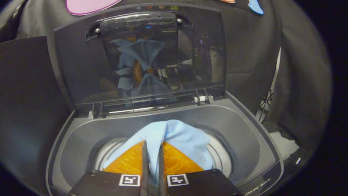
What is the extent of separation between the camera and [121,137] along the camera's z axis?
25.4 centimetres

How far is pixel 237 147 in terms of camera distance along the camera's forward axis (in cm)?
20.1

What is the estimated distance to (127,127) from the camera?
0.815ft

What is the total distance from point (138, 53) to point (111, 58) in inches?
2.01

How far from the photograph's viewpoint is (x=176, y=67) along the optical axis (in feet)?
0.759

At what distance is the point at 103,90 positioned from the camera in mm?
220

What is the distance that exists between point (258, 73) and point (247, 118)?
0.492 metres

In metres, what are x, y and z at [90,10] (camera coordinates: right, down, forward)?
(-0.259, -0.330, 0.227)

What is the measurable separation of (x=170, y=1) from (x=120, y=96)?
37.4cm

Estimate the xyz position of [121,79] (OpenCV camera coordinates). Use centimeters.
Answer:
(-10.1, -4.0, 21.8)

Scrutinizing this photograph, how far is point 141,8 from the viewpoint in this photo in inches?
5.95

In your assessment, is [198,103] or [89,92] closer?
[89,92]

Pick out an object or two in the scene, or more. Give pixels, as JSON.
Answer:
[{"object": "grey top-loading washing machine", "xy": [82, 144]}, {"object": "light blue cloth", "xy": [175, 137]}]

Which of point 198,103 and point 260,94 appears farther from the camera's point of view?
point 260,94

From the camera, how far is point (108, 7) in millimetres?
242

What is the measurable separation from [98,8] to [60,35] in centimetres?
22.3

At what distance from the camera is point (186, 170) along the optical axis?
0.079 metres

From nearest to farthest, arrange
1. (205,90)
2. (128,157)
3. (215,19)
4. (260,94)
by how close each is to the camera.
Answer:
1. (128,157)
2. (215,19)
3. (205,90)
4. (260,94)
